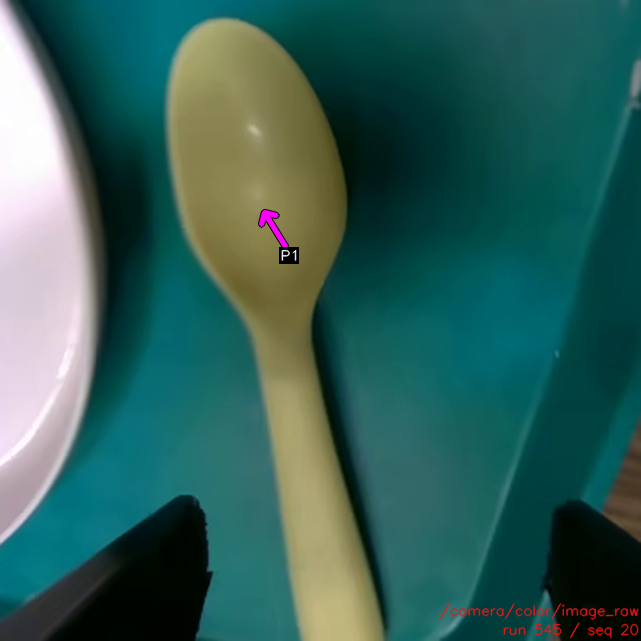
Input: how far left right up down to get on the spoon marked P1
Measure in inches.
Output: left: 0.8 in, up: 1.8 in
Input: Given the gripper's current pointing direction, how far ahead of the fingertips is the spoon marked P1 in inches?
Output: 1.3 in
